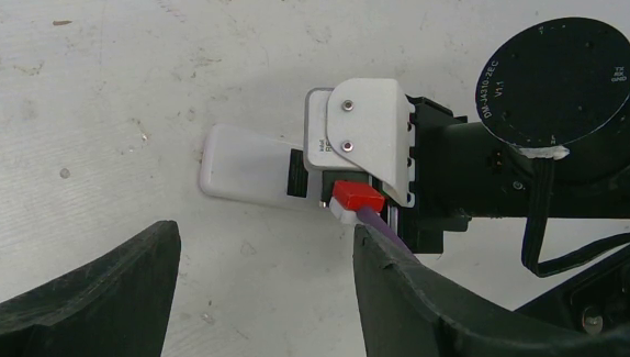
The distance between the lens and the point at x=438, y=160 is 27.7 cm.
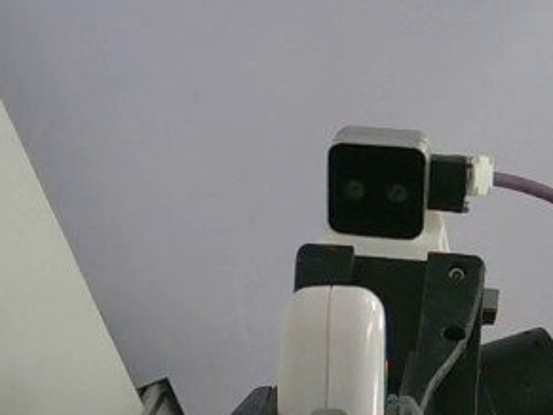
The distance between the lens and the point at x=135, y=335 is 84.9 cm.
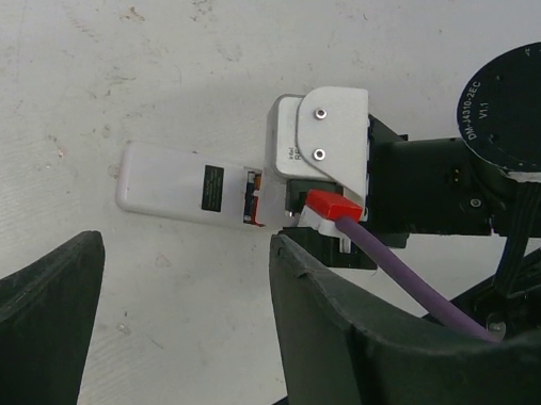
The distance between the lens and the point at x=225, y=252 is 39.2 cm.
